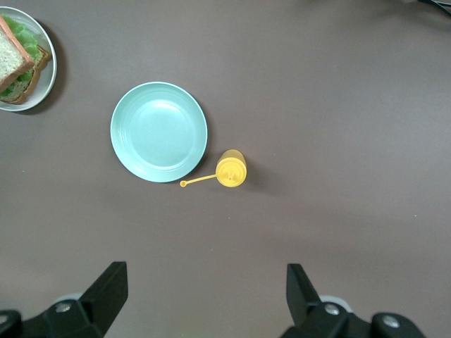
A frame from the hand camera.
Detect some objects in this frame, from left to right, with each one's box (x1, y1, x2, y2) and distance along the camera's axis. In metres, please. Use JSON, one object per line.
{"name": "white plate", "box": [0, 6, 57, 112], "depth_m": 0.559}
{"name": "sandwich", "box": [0, 15, 52, 104], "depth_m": 0.518}
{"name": "turquoise plate", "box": [111, 82, 208, 182], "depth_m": 0.559}
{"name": "yellow plastic bottle", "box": [180, 149, 247, 187], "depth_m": 0.422}

